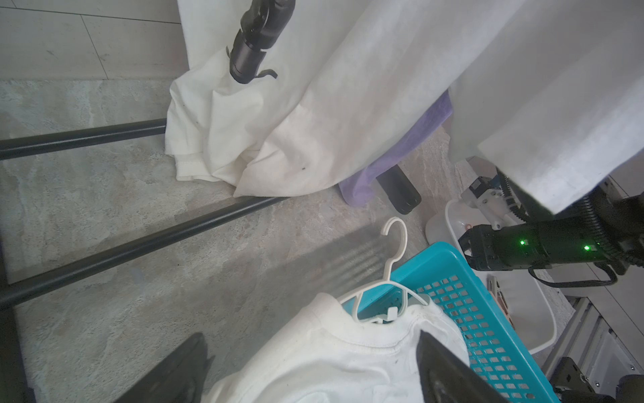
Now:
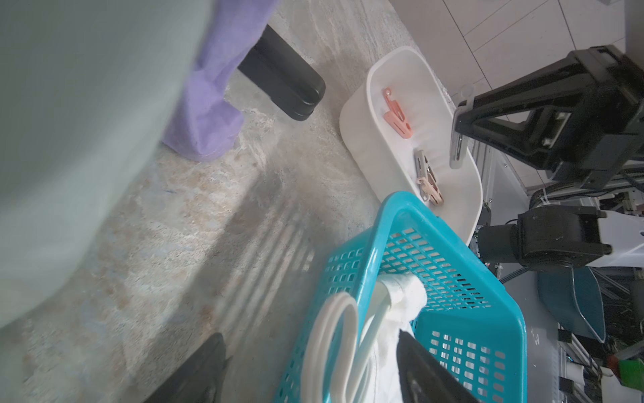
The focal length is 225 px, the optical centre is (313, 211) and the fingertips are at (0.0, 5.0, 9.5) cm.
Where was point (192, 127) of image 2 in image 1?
[354, 189]
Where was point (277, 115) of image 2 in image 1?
[389, 205]
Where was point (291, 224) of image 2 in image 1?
[377, 256]
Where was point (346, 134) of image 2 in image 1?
[428, 232]
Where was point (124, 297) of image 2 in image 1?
[299, 232]
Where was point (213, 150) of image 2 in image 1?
[355, 203]
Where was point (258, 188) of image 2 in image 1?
[367, 229]
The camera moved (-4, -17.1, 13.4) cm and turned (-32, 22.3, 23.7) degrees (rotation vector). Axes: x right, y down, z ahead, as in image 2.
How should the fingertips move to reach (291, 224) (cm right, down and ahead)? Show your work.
Match in image 1: (377, 256)
Lens distortion: small
Corrected for the turn = (377, 256) rotated by (32, -22.3, -23.7) degrees = (275, 116)
Shift in y = 116 - 224 = -108 px
Pixels from centre = 116 - 211 = -95 px
Depth = (focal length · move down - pixels from centre · move ahead) / shift = (225 · (-17.1) - (-95) · 13.4) / (-108) = (-3847.5 - (-1273)) / (-108) = -2574.5 / (-108) = 23.8 cm
Right of the camera = (x - centre x) · depth / focal length = (291 - 313) · 23.8 / 225 = -2.3 cm
Down from the camera = (y - centre y) · depth / focal length = (224 - 211) · 23.8 / 225 = 1.4 cm
From the fingertips = (right, down, depth) - fingertips = (-2.3, 1.4, 23.8) - (0.0, 5.0, 9.5) = (-2.3, -3.6, 14.3) cm
Would closing now pinch that exact spot? no
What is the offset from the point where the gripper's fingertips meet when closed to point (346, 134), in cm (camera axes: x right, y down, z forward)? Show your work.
Match in image 1: (428, 232)
Lens distortion: small, but non-square pixels can throw off triangulation
Depth ≈ 28.0 cm
Right of the camera ≈ 4.2 cm
Down from the camera ≈ -8.9 cm
From the fingertips = (right, down, depth) - fingertips = (4.2, -8.9, 28.0) - (0.0, 5.0, 9.5) = (4.2, -13.9, 18.5) cm
Would closing now pinch that exact spot? no
